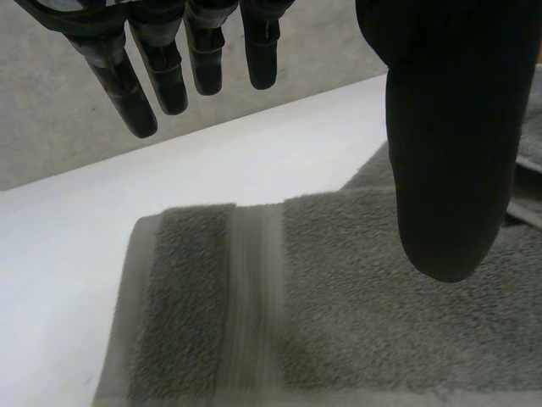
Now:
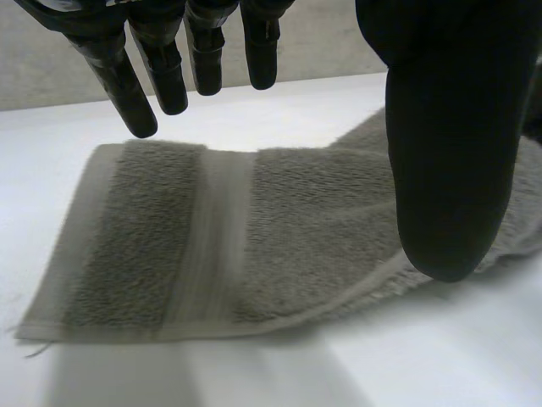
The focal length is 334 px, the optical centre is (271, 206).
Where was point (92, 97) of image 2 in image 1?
[118, 151]
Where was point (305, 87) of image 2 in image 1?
[316, 103]
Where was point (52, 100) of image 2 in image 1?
[83, 161]
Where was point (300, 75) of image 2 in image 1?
[309, 92]
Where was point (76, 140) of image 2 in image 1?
[110, 197]
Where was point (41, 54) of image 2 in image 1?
[68, 122]
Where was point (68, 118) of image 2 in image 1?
[99, 176]
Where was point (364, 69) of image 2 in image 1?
[372, 73]
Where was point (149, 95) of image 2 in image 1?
[169, 139]
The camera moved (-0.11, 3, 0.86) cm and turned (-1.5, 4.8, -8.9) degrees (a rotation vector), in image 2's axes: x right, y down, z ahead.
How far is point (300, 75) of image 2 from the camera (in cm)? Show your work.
Match in image 1: (309, 92)
Lens distortion: small
Corrected for the turn = (309, 92) rotated by (1.5, -4.8, 8.9) degrees = (299, 88)
Parallax in y = 88 - 75 = 13 px
Pixels from centre = 88 - 206 = -118 px
Depth = (focal length · move down - pixels from centre · move ahead) / parallax = (334 · 3 - (-118) · 0.86) / 13 = (1002 - (-101.48)) / 13 = 1103.48 / 13 = 84.9 cm
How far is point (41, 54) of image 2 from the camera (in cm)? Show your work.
Match in image 1: (68, 122)
Lens distortion: small
Corrected for the turn = (68, 122) rotated by (1.5, -4.8, 8.9) degrees = (43, 73)
Parallax in y = 73 - 54 = 19 px
Pixels from centre = 73 - 206 = -133 px
Depth = (focal length · move down - pixels from centre · move ahead) / parallax = (334 · 3 - (-133) · 0.86) / 19 = (1002 - (-114.38)) / 19 = 1116.38 / 19 = 58.8 cm
